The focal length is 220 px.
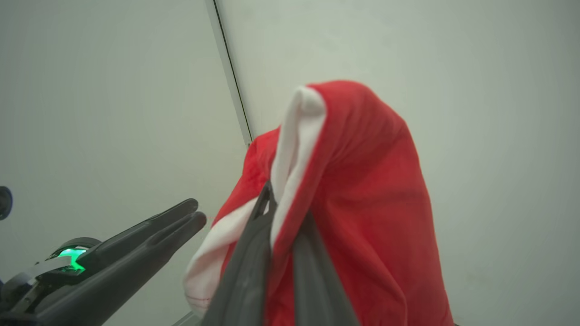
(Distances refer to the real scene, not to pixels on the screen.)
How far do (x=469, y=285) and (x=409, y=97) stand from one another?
41.2 cm

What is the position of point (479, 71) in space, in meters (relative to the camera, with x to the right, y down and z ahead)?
(0.281, -0.161, 0.323)

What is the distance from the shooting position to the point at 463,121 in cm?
36.3

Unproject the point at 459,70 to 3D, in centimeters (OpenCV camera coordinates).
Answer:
(26.3, -17.0, 33.9)

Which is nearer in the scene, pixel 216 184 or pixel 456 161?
pixel 456 161

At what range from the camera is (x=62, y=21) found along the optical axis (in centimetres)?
45.8

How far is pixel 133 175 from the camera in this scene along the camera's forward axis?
0.59 meters

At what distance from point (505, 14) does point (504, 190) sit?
0.854 ft

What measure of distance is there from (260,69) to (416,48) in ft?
1.44

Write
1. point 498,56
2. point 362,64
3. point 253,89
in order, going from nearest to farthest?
1. point 498,56
2. point 362,64
3. point 253,89

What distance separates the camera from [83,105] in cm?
50.8

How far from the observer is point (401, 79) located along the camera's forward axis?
405mm

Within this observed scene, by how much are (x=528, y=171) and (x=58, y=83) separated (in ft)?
3.01

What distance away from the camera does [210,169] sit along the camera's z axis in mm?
713

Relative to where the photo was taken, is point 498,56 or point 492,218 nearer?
point 498,56

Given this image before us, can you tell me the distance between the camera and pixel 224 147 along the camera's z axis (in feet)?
2.41

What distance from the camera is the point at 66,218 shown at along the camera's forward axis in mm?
490

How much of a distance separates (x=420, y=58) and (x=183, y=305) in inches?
33.95

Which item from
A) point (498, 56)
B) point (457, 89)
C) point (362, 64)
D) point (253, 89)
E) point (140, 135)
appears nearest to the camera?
point (498, 56)

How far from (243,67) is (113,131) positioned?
16.43 inches

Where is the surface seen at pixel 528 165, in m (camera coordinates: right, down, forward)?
(0.358, -0.021, 0.321)

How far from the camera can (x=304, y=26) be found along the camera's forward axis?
1.655ft

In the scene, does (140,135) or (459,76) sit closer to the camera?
(459,76)
